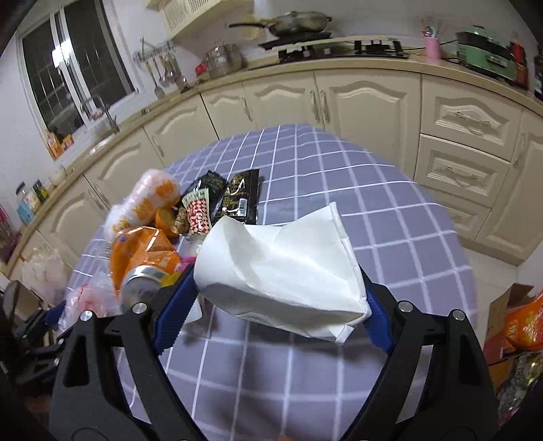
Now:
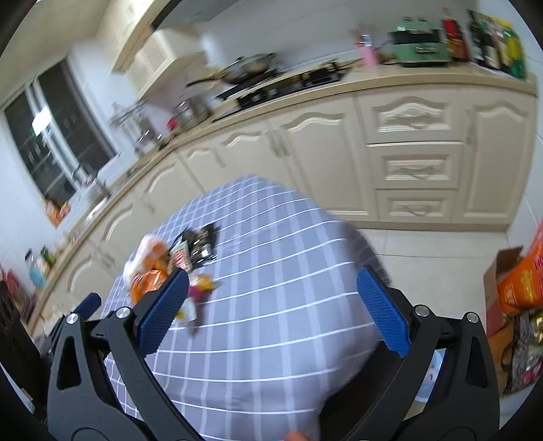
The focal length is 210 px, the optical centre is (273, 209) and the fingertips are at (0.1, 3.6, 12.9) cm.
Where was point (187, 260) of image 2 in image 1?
[206, 218]
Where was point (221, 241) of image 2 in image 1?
[263, 197]
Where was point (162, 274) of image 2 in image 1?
[163, 235]
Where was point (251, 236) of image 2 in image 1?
[315, 200]
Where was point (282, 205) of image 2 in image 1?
[363, 166]
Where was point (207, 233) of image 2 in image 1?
[243, 183]
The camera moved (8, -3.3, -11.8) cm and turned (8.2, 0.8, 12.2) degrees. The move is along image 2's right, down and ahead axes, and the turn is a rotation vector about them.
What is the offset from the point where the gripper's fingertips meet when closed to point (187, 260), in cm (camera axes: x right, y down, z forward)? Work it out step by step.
In image 1: (206, 218)
Lens distortion: too large to triangulate
Depth ≈ 34.4 cm
Right of the camera ≈ -15.3 cm
Down from the camera ≈ 9.0 cm
From the fingertips = (right, down, depth) − fingertips = (-15.3, 9.0, 34.4) − (0.1, 3.6, 12.9) = (-15.4, 5.4, 21.5) cm
Would the fingertips close on that exact spot? no
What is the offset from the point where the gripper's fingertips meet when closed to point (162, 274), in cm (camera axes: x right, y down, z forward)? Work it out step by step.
In image 1: (163, 235)
Lens distortion: too large to triangulate
Depth ≈ 30.6 cm
Right of the camera ≈ -18.6 cm
Down from the camera ≈ 11.0 cm
From the fingertips = (right, down, depth) − fingertips = (-18.6, 11.0, 30.6) − (0.1, 3.6, 12.9) = (-18.7, 7.4, 17.7) cm
Would the fingertips close on that exact spot? no
